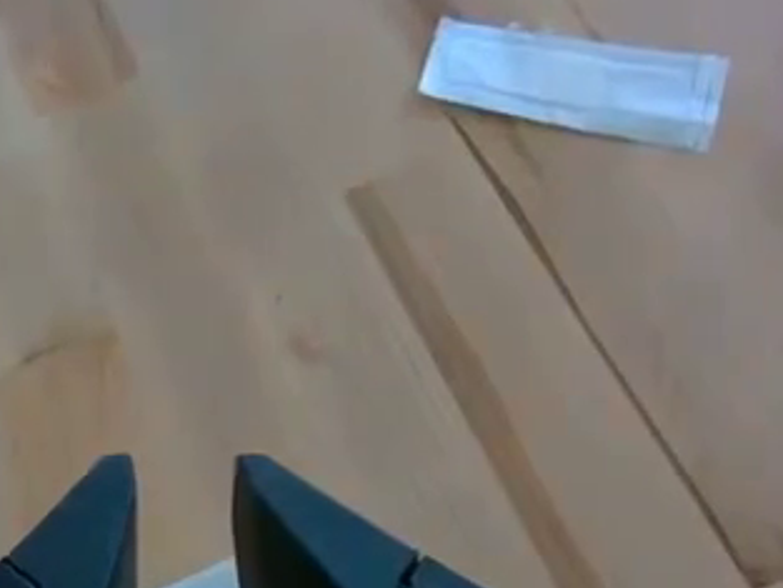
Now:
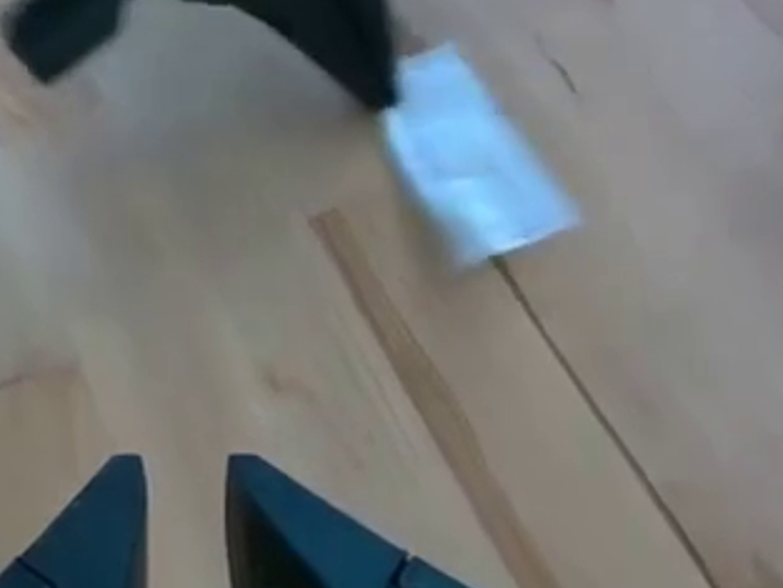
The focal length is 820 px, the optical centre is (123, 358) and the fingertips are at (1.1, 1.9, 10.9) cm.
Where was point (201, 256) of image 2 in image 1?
[235, 229]
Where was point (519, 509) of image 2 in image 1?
[542, 477]
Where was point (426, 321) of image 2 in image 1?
[458, 294]
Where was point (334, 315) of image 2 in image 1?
[366, 288]
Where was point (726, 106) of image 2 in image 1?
[769, 82]
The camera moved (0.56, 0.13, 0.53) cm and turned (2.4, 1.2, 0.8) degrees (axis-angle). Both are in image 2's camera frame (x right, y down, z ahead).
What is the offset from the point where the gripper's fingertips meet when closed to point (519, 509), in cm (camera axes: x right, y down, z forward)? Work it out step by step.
Same point in image 1: (542, 477)
Lens distortion: small
Without the rotation = (542, 477) rotated by (-2.4, -1.2, -0.8) degrees = (525, 505)
Disparity in x = 525 - 519 = 6 px, too small to triangulate
Depth by eye ≈ 22.6 cm
Right of the camera = (x - centre x) · depth / focal length = (519 - 123) · 22.6 / 820 = 10.9 cm
Down from the camera = (y - centre y) · depth / focal length = (509 - 358) · 22.6 / 820 = 4.2 cm
Offset = (right, down, depth) - fingertips = (10.9, 4.2, 22.6) - (1.1, 1.9, 10.9) = (9.8, 2.3, 11.7) cm
Between the fingers? no
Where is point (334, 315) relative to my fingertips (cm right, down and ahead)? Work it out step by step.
Same point in image 1: (366, 288)
Lens distortion: small, but there's too little parallax to triangulate reliably
Depth by eye ≈ 25.8 cm
Right of the camera = (x - centre x) · depth / focal length = (334 - 123) · 25.8 / 820 = 6.6 cm
Down from the camera = (y - centre y) · depth / focal length = (315 - 358) · 25.8 / 820 = -1.4 cm
Offset = (right, down, depth) - fingertips = (6.6, -1.4, 25.8) - (1.1, 1.9, 10.9) = (5.5, -3.3, 14.9) cm
Between the fingers? no
